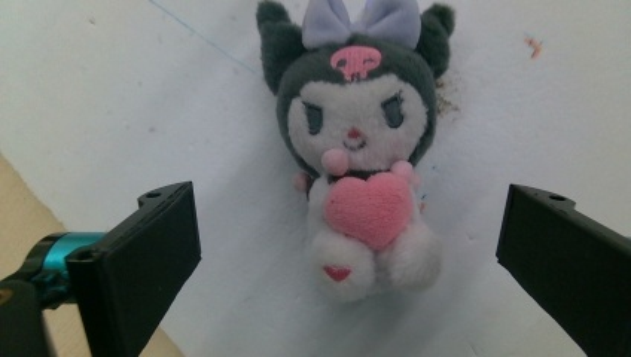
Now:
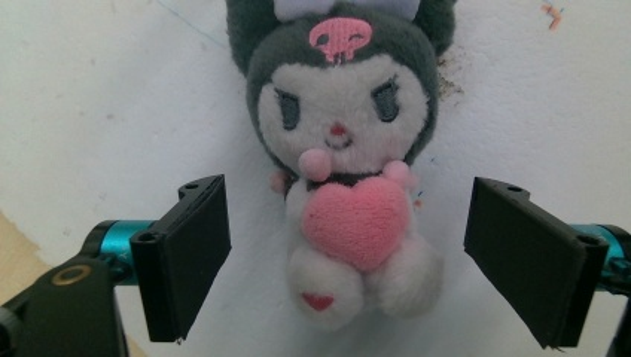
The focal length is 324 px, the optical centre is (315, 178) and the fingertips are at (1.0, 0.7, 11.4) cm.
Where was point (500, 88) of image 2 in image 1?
[491, 106]
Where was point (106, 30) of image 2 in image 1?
[152, 58]
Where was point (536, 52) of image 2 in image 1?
[521, 77]
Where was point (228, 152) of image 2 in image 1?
[254, 160]
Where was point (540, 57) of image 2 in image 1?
[525, 80]
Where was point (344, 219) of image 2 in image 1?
[359, 203]
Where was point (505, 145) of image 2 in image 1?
[497, 154]
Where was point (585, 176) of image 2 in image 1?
[568, 182]
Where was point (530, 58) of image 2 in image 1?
[516, 82]
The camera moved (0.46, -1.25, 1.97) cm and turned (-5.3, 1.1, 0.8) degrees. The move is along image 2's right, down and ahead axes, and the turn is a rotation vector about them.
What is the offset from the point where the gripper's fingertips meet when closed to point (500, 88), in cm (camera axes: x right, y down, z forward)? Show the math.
Same point in image 1: (491, 106)
Lens distortion: small, but the parallax is too slight for a reliable depth
Estimated depth ≈ 13.5 cm
Right of the camera = (x − centre x) × depth ÷ focal length = (500 − 315) × 13.5 ÷ 324 = 7.7 cm
Down from the camera = (y − centre y) × depth ÷ focal length = (88 − 178) × 13.5 ÷ 324 = -3.8 cm
Offset = (right, down, depth) − fingertips = (7.7, -3.8, 13.5) − (1.0, 0.7, 11.4) = (6.7, -4.5, 2.1) cm
Would the fingertips close on that exact spot? no
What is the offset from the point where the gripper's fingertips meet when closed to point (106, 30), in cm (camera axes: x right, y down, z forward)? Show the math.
Same point in image 1: (152, 58)
Lens distortion: small
With the camera's turn undone = (152, 58) rotated by (5.3, -1.1, -0.8) degrees = (135, 24)
Parallax in x = 135 − 106 = 29 px
Pixels from centre = 135 − 315 = -180 px
Depth = (focal length × move right − pixels from centre × move ahead) ÷ parallax = (324 × 0.46 − (-180) × 1.97) ÷ 29 = (149.04 − (-354.6)) ÷ 29 = 503.64 ÷ 29 = 17.4 cm
Right of the camera ≈ -11.4 cm
Down from the camera ≈ -8.1 cm
Offset = (right, down, depth) − fingertips = (-11.4, -8.1, 17.4) − (1.0, 0.7, 11.4) = (-12.4, -8.8, 6.0) cm
Would the fingertips close on that exact spot? no
